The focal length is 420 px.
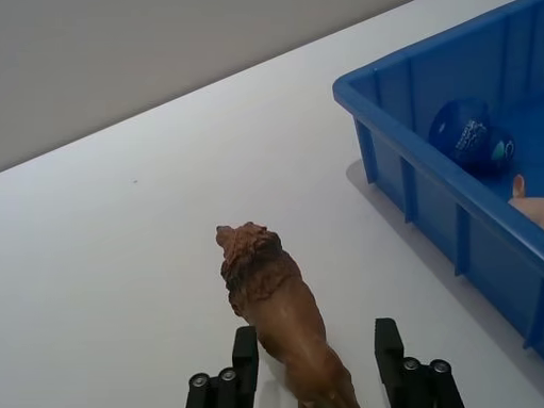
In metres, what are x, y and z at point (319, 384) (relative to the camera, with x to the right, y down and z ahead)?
(0.017, 0.064, 0.149)

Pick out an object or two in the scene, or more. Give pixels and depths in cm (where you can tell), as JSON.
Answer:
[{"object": "blue box", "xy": [451, 204]}, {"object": "white table", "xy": [91, 270], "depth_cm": 28.8}, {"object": "brown lion doll", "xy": [282, 316], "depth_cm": 15.8}]

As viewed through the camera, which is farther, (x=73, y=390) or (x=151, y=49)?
(x=151, y=49)

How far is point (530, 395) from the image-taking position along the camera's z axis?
0.159 m

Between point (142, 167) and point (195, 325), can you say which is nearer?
point (195, 325)

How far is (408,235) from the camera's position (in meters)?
0.235

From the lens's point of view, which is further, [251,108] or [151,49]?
[151,49]

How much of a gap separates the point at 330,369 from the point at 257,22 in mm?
406

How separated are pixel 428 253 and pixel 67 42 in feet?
1.269

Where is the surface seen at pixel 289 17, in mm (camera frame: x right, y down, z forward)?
(20, -210, 469)

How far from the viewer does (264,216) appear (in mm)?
281

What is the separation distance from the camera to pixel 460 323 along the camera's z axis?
7.44 inches

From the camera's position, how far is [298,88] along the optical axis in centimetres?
39.9

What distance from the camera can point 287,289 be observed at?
0.531ft

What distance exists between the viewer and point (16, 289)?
294 millimetres

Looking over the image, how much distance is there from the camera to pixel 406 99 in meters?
0.254

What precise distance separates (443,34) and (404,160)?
0.325ft

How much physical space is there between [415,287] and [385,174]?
2.79 inches
